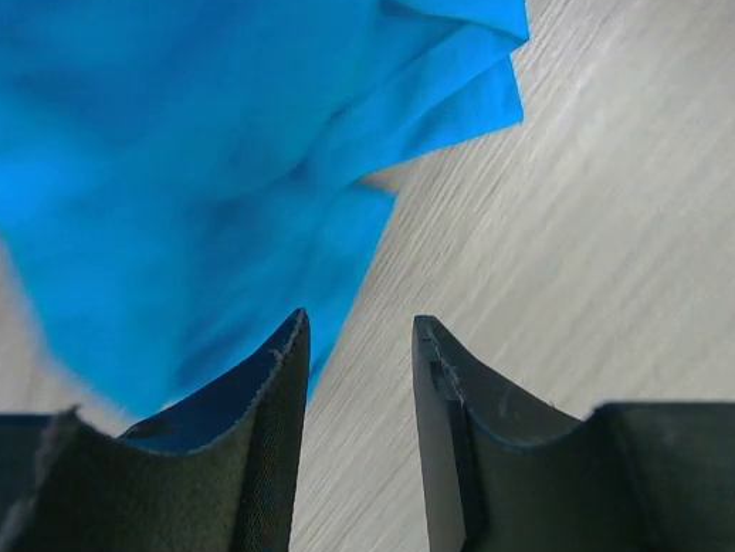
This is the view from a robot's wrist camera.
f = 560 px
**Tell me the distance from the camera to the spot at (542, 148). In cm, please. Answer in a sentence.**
The camera is separated from the spot at (542, 148) by 17.5 cm.

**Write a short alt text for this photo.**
Open dark gripper jaws above a crumpled blue cloth on a pale wood-grain surface.

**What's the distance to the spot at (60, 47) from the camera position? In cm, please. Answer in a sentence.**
By my estimate, the spot at (60, 47) is 16.3 cm from the camera.

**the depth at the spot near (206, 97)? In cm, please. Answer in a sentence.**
The scene depth at the spot near (206, 97) is 16.9 cm.

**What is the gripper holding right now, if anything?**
Nothing; its jaws are open

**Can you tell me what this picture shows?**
A blue piece of fabric lies loosely folded on a light, streaky surface, with the two dark fingers of a gripper reaching in from the bottom of the view.

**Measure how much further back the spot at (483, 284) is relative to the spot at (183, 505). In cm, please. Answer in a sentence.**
The spot at (483, 284) sits deeper in the scene than the spot at (183, 505), by 15.0 cm.

